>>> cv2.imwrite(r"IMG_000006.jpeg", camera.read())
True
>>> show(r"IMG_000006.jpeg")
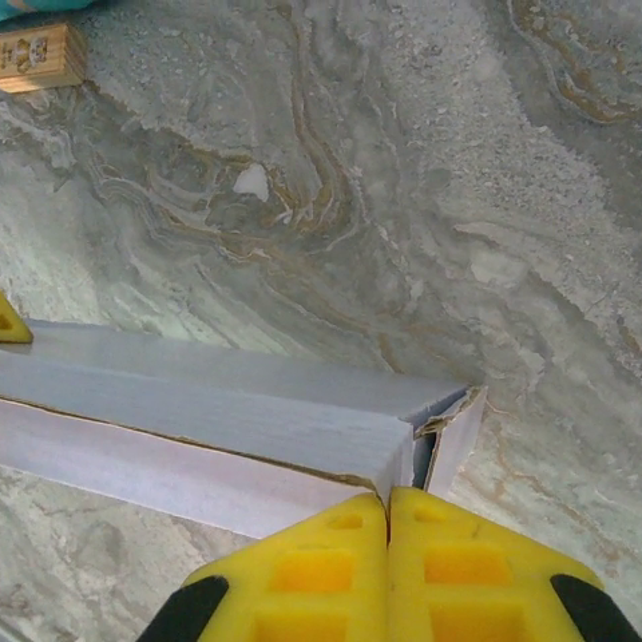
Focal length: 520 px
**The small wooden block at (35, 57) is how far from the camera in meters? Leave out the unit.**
0.300

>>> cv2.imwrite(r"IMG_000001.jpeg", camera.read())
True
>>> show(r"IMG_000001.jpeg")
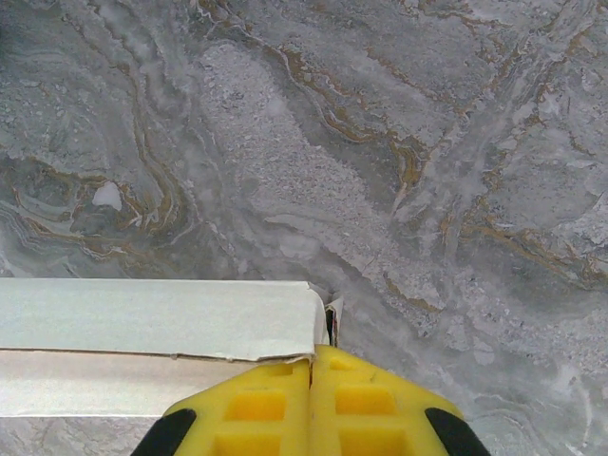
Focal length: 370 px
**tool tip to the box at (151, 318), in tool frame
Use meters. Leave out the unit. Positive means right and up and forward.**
-0.043, 0.007, 0.011

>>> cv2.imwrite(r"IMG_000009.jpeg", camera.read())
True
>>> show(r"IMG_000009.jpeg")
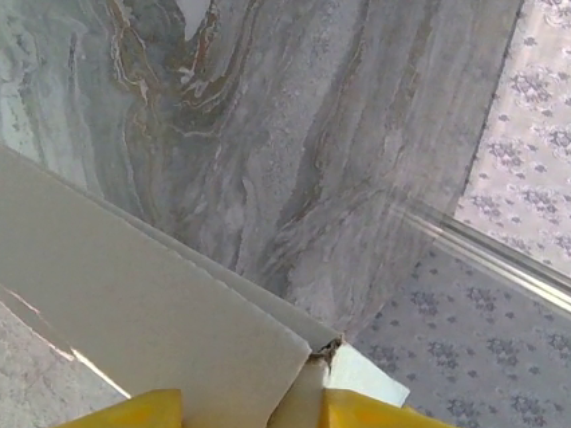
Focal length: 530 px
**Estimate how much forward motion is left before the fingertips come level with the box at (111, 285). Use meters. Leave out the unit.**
0.021

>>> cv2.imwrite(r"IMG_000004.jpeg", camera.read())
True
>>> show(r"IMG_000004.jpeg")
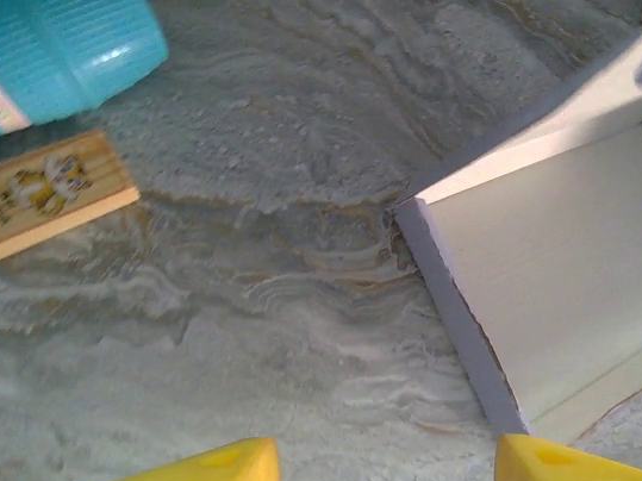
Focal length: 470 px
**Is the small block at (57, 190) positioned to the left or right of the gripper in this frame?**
left

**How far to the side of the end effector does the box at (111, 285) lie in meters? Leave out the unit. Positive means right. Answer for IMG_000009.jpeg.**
-0.027

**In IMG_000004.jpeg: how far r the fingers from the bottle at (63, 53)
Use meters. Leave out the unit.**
0.181

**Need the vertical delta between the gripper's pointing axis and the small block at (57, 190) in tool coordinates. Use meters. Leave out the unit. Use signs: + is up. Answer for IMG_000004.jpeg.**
0.027

